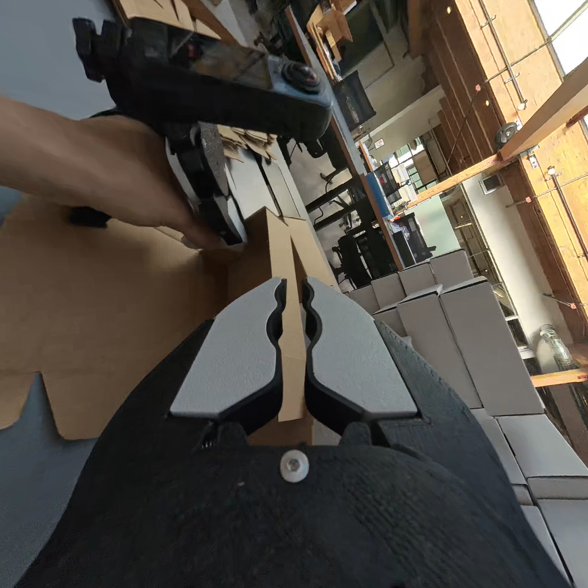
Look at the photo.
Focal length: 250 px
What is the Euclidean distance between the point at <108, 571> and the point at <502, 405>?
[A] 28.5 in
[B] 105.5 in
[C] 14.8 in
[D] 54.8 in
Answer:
C
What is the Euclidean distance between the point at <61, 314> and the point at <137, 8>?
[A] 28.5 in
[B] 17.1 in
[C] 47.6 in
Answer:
B
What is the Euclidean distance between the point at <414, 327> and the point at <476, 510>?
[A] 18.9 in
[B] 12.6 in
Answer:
B
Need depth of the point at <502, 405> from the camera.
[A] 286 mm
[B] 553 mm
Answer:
A
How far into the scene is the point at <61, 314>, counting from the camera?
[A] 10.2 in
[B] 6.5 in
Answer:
B
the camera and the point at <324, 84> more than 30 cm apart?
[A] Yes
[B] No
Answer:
B
